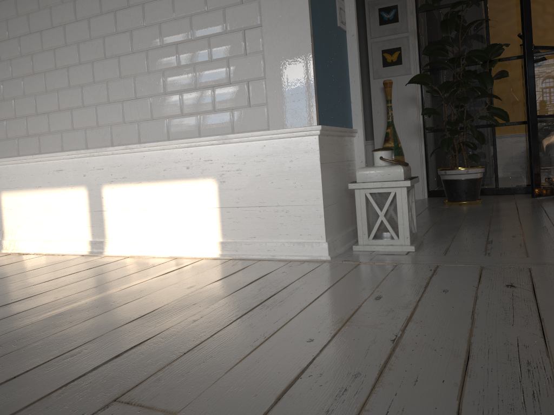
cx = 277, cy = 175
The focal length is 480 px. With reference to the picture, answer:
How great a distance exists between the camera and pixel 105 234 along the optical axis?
270 centimetres

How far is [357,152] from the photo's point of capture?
8.60ft

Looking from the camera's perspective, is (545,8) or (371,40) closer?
(545,8)

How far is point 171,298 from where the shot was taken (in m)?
1.68

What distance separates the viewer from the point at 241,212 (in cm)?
231

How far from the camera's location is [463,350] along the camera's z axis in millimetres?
1066

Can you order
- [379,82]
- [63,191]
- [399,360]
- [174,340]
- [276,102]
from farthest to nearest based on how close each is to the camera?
[379,82]
[63,191]
[276,102]
[174,340]
[399,360]

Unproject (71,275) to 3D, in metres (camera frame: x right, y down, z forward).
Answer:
(-0.93, 0.46, 2.17)

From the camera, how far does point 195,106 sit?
2361 millimetres

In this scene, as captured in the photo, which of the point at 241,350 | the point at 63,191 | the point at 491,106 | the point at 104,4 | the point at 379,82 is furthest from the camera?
the point at 379,82

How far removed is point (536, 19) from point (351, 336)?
3.67 m

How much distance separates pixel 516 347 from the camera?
107 centimetres

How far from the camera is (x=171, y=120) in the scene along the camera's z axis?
2.43 m

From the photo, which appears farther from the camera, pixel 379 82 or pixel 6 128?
pixel 379 82

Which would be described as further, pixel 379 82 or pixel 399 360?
pixel 379 82

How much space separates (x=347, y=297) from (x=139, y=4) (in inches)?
72.6

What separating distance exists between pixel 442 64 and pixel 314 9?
207 centimetres

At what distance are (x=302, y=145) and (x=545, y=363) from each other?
1358mm

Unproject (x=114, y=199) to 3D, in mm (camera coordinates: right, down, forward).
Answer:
(-902, 138, 2655)

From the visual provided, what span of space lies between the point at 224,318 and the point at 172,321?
0.16 meters

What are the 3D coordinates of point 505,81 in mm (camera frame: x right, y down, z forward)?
(2044, -834, 4289)

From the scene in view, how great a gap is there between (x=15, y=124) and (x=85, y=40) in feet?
2.46

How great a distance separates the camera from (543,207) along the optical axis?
10.8 feet
